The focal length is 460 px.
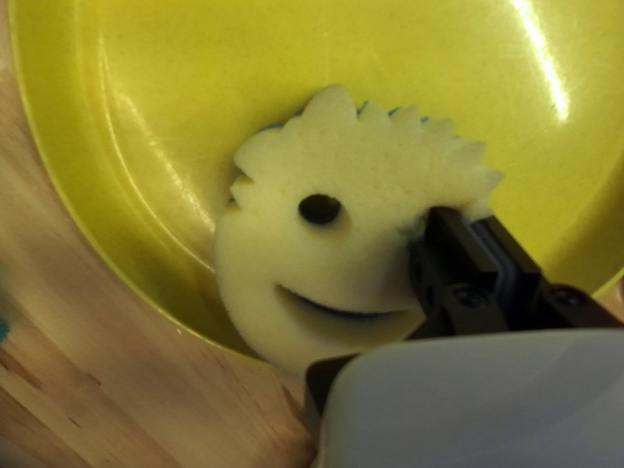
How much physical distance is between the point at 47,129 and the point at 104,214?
35 millimetres

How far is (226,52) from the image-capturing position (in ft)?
0.558

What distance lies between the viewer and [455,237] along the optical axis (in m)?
0.134

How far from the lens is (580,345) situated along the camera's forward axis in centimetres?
8.0

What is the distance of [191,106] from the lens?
0.174m

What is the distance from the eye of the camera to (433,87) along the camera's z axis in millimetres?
184

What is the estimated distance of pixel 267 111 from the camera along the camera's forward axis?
0.585ft

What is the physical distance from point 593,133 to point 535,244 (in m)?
0.050

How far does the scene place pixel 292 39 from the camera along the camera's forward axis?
0.564 feet

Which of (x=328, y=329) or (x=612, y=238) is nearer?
(x=328, y=329)

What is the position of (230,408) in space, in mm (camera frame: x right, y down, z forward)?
(-40, 86, 222)

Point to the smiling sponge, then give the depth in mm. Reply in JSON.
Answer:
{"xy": [352, 164], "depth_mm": 146}

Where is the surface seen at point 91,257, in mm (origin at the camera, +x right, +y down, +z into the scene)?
(-95, 10, 190)

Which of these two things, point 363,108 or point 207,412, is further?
point 207,412

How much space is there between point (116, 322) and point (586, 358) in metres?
0.182

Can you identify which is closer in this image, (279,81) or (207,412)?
(279,81)

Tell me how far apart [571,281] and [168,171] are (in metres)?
0.172

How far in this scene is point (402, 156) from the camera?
5.70 inches
